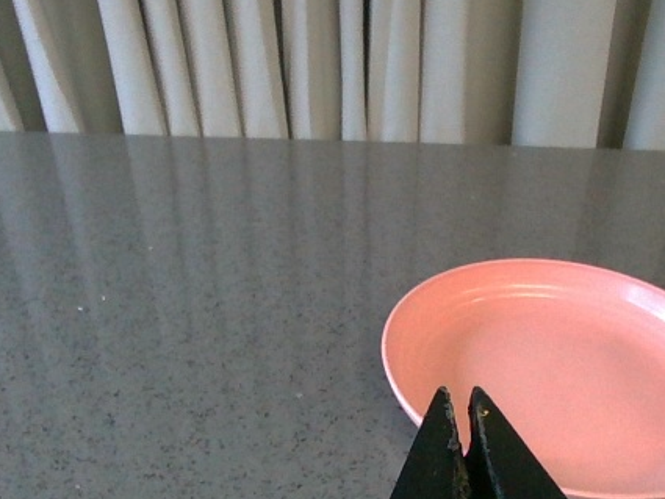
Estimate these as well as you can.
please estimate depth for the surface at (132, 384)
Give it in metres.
0.349 m, roughly.
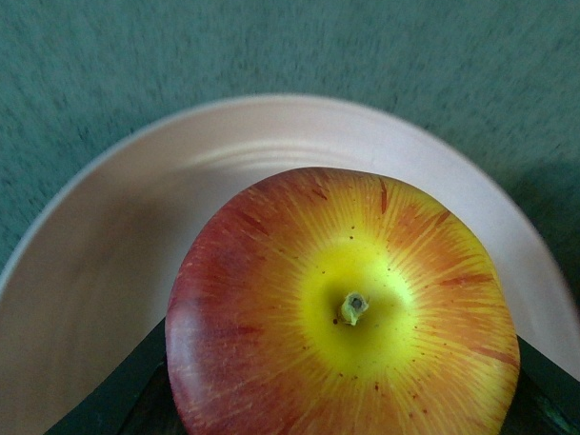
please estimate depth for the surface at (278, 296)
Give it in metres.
0.065 m, roughly.
